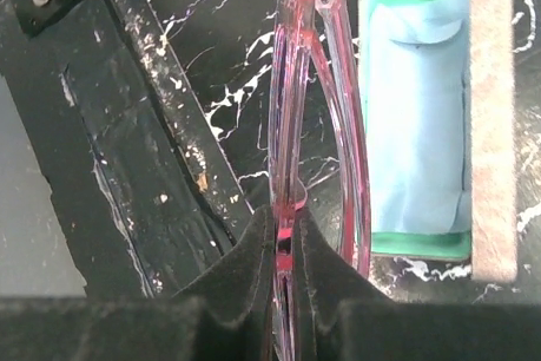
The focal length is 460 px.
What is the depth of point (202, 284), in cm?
8.4
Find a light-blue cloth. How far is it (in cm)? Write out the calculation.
Location: (420, 117)
Edges: (417, 5), (419, 233)
Apparent size = sqrt((419 - 417)^2 + (233 - 5)^2) = 228 px
Actual size ≈ 13.7 cm
Distance from the camera = focal length * actual size / apparent size = 460 * 13.7 / 228 = 27.6 cm
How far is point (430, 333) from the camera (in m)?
0.03
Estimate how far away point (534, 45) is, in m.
0.26
